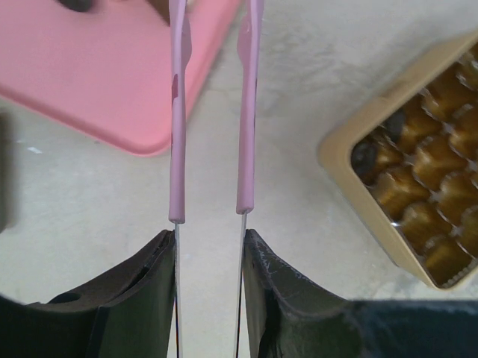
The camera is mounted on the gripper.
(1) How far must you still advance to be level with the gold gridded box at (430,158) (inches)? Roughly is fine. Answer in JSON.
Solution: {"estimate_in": 5}
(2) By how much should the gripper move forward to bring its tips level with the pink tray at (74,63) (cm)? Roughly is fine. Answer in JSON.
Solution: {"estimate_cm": 17}
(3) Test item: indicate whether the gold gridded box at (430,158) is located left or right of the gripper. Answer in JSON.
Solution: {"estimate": "right"}
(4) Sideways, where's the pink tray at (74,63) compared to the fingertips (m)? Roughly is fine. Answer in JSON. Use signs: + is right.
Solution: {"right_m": -0.12}
